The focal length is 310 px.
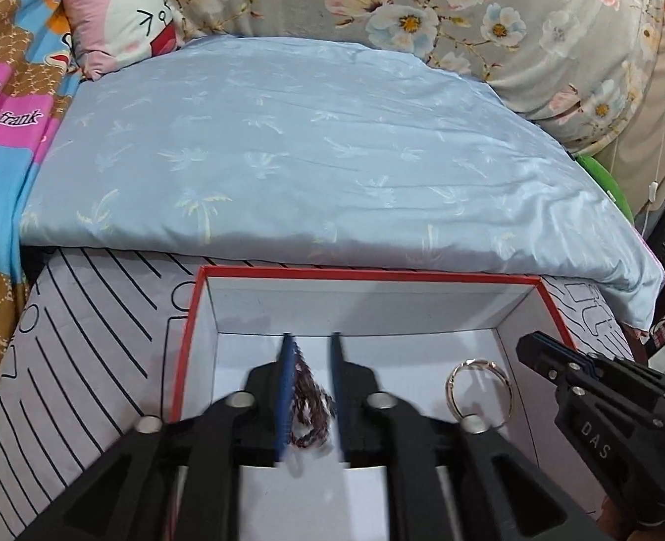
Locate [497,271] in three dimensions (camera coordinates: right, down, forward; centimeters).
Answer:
(16.2, 0.2, 26.8)

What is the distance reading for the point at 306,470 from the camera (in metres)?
0.142

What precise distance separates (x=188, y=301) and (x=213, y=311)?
41 mm

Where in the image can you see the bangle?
[480,394]

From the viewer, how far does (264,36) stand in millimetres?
695

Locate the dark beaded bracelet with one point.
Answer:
(309, 406)

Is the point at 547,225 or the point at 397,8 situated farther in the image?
the point at 397,8

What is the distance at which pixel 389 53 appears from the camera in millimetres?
721

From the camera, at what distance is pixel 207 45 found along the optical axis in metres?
0.574

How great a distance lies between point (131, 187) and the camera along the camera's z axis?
0.204 m

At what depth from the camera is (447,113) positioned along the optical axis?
1.748ft

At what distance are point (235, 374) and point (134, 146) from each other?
247 millimetres

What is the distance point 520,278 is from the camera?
0.188 metres

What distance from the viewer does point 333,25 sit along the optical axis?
0.687 metres

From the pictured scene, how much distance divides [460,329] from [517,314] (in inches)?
2.01

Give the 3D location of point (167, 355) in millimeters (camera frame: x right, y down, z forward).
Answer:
(-103, 54, 166)

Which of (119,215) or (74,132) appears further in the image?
(74,132)

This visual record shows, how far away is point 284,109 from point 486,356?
36.3 cm

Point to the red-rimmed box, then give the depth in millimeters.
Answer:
(192, 337), 121 millimeters

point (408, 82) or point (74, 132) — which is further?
point (408, 82)
